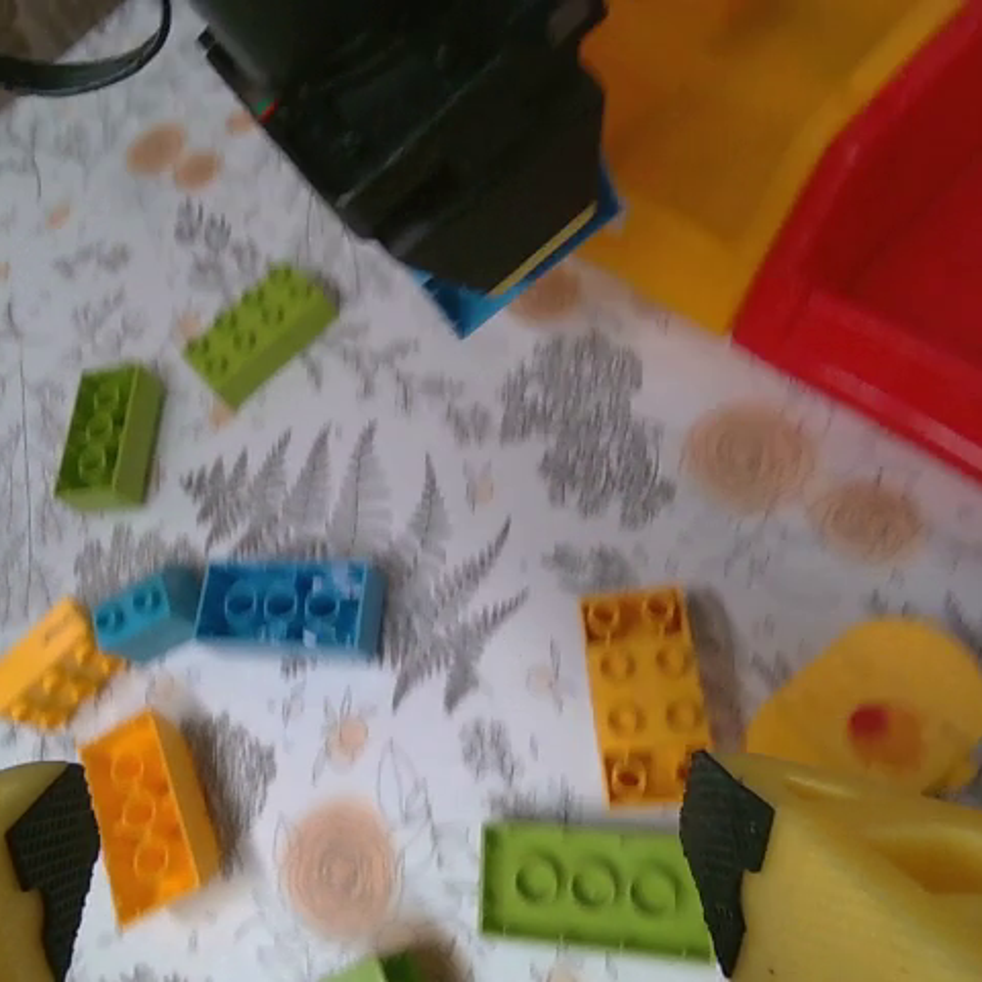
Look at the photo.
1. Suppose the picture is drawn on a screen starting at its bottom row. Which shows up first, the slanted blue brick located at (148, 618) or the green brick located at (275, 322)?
The slanted blue brick
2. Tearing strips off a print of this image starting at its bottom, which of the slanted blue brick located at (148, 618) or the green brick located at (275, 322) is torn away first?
The slanted blue brick
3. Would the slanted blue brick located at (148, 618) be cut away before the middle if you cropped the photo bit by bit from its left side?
Yes
